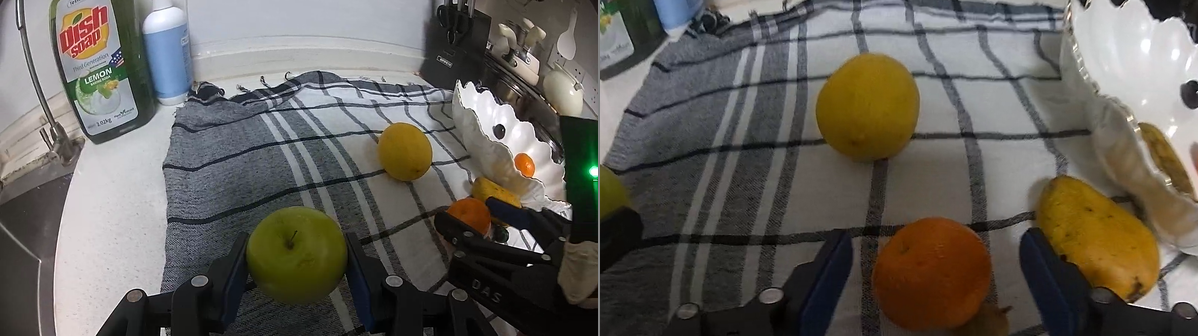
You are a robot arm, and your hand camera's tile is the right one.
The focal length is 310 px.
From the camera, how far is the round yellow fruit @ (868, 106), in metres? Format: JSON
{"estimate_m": 0.142}
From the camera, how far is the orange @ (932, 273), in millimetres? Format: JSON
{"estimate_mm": 101}
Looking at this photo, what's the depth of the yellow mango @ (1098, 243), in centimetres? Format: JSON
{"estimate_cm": 11.9}
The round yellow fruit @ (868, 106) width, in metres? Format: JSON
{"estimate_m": 0.053}
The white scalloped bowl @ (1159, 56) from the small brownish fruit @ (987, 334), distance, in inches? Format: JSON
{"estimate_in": 12.1}
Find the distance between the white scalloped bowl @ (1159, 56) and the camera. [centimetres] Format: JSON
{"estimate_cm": 25.2}
